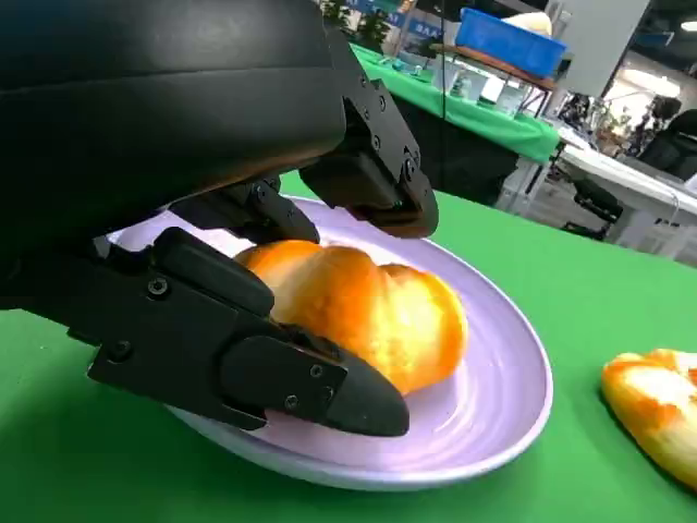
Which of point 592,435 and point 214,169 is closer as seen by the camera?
point 214,169

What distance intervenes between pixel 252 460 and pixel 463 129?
2.840 ft

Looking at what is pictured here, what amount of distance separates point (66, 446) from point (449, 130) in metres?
0.86

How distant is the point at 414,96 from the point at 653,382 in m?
0.75

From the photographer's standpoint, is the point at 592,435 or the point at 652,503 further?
the point at 592,435

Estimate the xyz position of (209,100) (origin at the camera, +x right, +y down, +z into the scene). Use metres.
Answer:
(-0.021, -0.024, 0.063)

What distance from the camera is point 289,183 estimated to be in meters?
0.37

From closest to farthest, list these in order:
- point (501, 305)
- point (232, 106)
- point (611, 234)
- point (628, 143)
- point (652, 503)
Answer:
1. point (232, 106)
2. point (652, 503)
3. point (501, 305)
4. point (611, 234)
5. point (628, 143)

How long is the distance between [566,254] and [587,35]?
1.04 m

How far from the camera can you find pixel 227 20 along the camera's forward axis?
6.5 cm

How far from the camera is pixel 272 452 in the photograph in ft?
0.35

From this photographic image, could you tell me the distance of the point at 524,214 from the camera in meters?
0.97

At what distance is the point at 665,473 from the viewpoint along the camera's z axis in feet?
0.61

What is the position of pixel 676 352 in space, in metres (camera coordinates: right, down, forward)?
(0.185, 0.051, 0.243)

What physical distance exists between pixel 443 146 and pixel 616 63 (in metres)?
0.57

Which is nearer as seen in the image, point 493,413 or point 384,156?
point 384,156

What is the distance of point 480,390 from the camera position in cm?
18.6

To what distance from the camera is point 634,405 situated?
200 mm

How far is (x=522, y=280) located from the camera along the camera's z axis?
1.124 feet

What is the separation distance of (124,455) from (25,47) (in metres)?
0.11

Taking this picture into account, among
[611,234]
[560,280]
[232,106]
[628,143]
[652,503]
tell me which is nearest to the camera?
[232,106]

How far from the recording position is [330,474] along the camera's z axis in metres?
0.11

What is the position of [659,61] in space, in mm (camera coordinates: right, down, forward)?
(3280, -2177, 4559)
